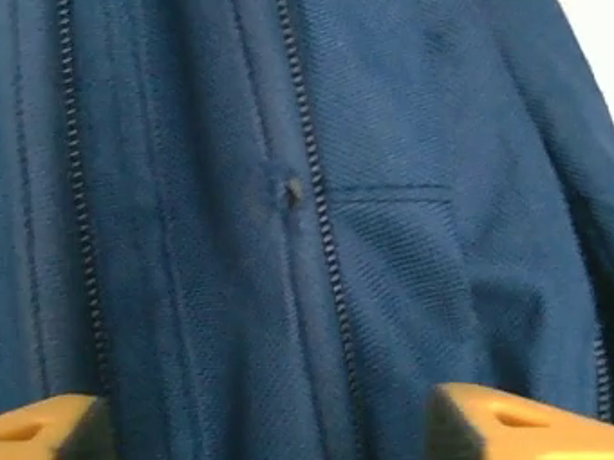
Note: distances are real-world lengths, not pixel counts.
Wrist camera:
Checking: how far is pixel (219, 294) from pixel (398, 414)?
Pixel (219, 294) and pixel (398, 414) are 3.1 cm apart.
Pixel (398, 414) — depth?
Relative to the camera, pixel (398, 414) sits at a depth of 10.6 cm.
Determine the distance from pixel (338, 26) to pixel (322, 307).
The distance from pixel (338, 26) to pixel (322, 307) is 4.5 cm.
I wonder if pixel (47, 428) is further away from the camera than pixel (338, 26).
No.
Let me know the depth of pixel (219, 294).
From the lens, pixel (219, 294) is about 10.7 cm away.
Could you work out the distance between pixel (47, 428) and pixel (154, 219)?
From pixel (47, 428) to pixel (154, 219) it is 3.6 cm.
